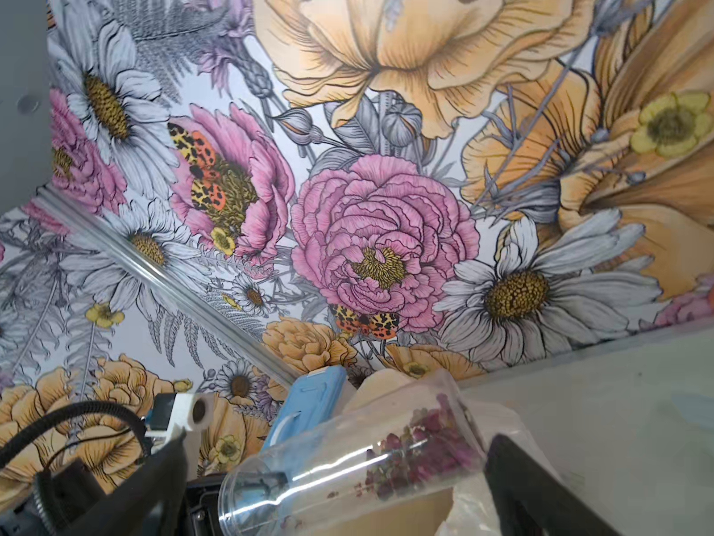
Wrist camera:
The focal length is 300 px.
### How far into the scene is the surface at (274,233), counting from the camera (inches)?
22.6 inches.

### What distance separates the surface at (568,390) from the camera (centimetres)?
48.6 centimetres.

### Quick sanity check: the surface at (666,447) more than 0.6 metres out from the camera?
No.

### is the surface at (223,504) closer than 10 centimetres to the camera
No.

